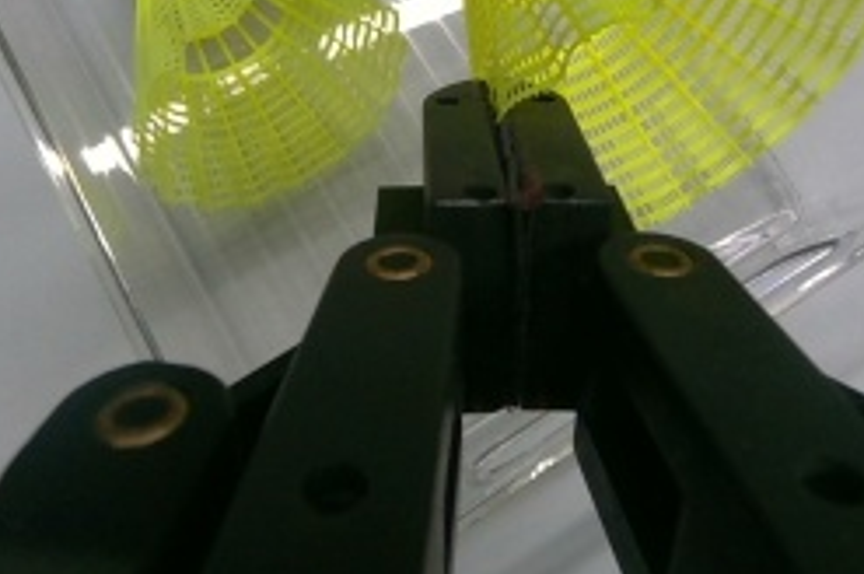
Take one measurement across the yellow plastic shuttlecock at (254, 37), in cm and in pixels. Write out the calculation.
Physical size: about 5.7 cm
Edges: (132, 50), (397, 24)
Apparent size = sqrt((397 - 132)^2 + (50 - 24)^2) = 266 px
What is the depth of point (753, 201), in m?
0.212
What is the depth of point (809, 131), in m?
0.219
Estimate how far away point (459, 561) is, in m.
0.182
